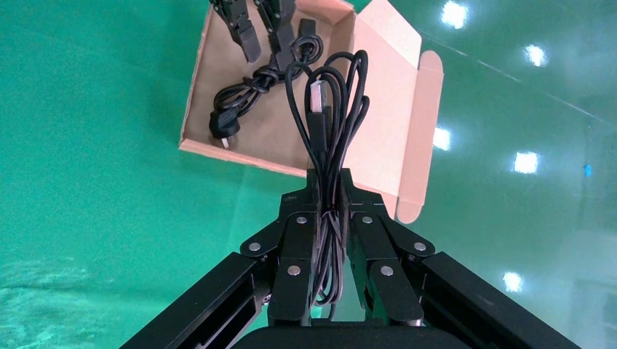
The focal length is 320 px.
Of point (409, 48) and point (511, 81), which sits deeper in the scene?
Answer: point (511, 81)
is point (477, 263) more distant from the lens than point (588, 207)
Write 1 for yes and 0 for no.
Answer: 0
What's the range from the camera to point (422, 289)? Roughly is fine.
Answer: ~98 mm
Using depth, how far is point (511, 81) from point (588, 207)? Roughly is fine.
Answer: ~410 mm
For this image, determine the depth of point (463, 262). Roughly is fine.
Answer: ~583 mm
